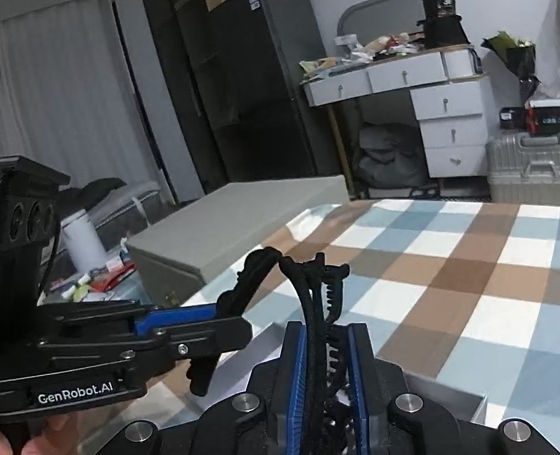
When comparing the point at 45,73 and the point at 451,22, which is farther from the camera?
the point at 45,73

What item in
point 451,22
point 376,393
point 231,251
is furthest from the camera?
point 451,22

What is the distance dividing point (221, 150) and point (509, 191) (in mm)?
2068

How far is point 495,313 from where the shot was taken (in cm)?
27.9

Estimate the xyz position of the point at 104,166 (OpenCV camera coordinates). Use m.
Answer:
(-1.713, -0.591, 3.085)

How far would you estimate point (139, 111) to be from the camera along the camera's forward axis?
3.092 meters

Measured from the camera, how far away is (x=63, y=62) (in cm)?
264.3

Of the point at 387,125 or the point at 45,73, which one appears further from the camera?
the point at 45,73

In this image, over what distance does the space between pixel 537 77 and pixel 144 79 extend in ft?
10.044

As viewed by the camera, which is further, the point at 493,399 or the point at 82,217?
the point at 82,217

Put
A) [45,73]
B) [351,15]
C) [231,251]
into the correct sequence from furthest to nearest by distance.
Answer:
[45,73]
[351,15]
[231,251]

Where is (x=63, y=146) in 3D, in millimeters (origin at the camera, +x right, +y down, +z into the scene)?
(-2025, -754, 2779)

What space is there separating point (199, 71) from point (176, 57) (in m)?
0.312

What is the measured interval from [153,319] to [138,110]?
11.131ft

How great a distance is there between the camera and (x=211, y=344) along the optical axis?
6.49 inches

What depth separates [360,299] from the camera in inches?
15.08

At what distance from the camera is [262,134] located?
226.7cm

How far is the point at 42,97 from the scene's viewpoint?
2.558 meters

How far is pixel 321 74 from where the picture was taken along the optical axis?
180.9 cm

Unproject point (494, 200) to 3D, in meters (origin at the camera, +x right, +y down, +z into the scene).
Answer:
(0.863, -0.119, 1.239)

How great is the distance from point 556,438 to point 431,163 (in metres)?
1.671

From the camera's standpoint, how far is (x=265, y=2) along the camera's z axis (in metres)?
1.761

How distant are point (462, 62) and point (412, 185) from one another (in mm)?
723
